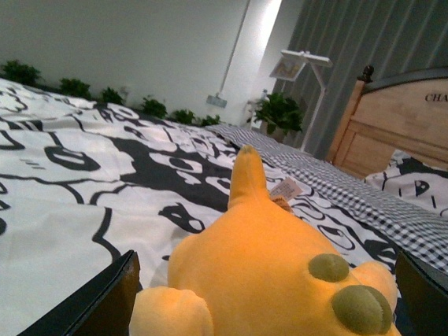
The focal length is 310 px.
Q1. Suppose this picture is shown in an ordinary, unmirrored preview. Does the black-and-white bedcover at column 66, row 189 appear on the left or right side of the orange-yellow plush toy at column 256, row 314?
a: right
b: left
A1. b

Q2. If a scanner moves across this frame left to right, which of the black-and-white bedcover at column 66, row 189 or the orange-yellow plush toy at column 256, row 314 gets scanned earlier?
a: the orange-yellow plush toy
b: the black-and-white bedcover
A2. b

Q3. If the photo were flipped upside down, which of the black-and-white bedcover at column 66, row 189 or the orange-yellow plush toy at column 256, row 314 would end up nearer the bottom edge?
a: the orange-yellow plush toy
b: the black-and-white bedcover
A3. b

